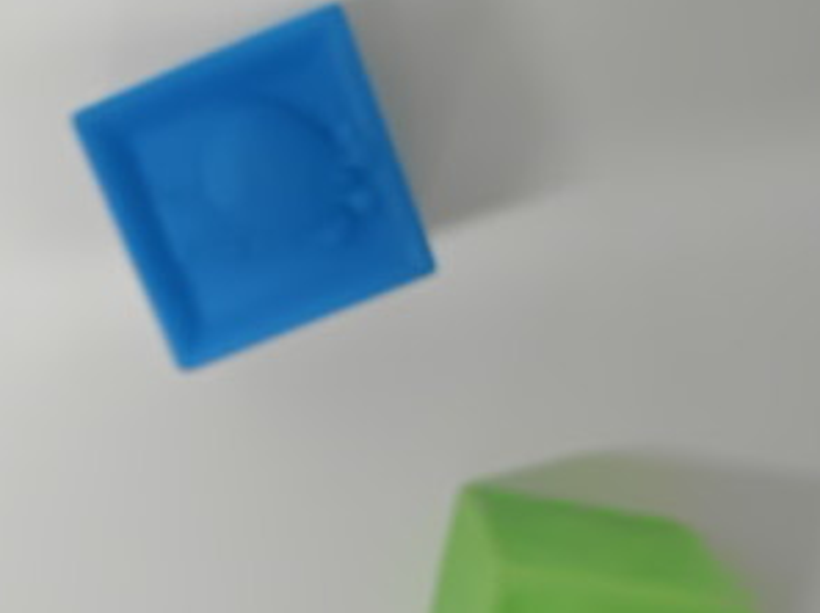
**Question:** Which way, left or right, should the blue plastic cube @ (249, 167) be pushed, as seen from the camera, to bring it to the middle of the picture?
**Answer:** right

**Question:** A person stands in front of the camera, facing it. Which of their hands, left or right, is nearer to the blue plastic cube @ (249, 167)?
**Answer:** right

